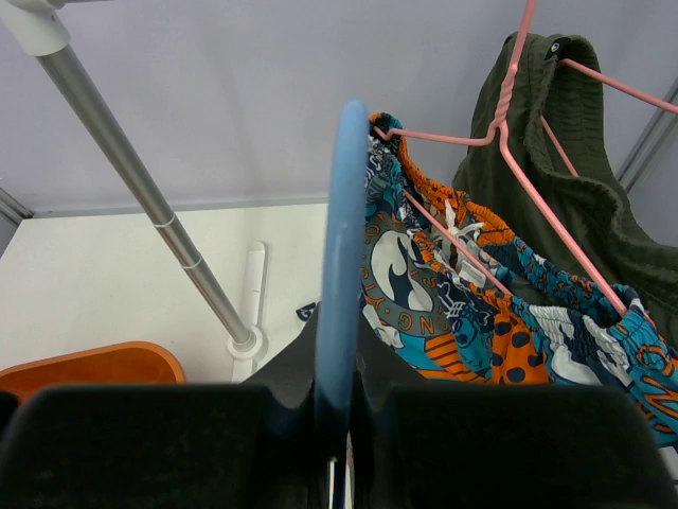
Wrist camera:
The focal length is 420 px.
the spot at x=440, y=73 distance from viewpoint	0.58 m
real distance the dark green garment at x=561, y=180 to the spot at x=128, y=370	0.52 m
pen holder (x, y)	not visible
